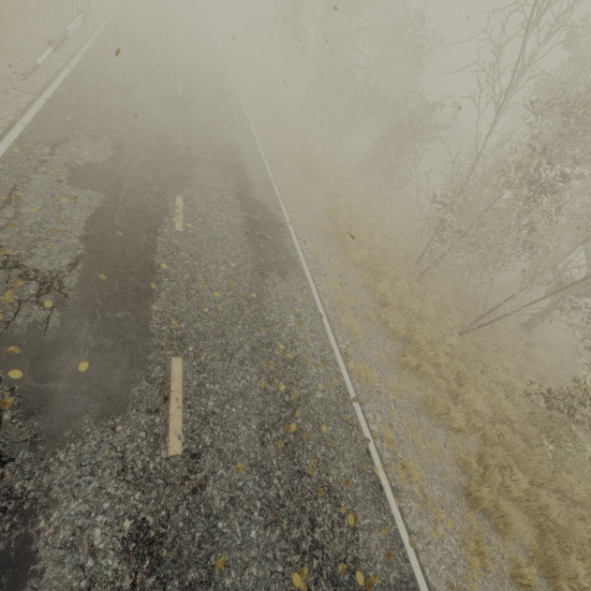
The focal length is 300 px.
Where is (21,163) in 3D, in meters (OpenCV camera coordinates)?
(-5.87, -2.82, 6.41)

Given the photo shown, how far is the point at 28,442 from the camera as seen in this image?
3479 millimetres

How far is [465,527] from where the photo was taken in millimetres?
5737

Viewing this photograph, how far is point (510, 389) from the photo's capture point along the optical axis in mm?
9792

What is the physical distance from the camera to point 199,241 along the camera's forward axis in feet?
23.9

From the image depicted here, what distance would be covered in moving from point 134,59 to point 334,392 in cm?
1703

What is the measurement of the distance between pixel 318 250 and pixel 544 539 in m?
9.05

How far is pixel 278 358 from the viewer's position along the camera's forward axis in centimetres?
605

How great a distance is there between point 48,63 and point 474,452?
17331mm

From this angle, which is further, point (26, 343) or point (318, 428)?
point (318, 428)

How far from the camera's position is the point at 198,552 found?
3.51 meters

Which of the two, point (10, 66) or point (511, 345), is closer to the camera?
point (10, 66)

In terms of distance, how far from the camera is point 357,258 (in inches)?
410

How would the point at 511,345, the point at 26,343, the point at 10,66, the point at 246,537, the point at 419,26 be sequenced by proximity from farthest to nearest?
the point at 419,26, the point at 511,345, the point at 10,66, the point at 26,343, the point at 246,537

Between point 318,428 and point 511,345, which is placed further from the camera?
point 511,345

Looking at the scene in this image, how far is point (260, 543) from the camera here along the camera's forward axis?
385cm

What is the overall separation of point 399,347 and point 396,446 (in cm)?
311

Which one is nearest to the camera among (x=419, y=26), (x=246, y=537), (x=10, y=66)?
(x=246, y=537)

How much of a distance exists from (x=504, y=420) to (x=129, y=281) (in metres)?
10.5

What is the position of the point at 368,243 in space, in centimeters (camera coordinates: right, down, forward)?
(300, -214, 1228)

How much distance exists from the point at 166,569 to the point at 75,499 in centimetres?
127

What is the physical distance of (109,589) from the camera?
3013 mm
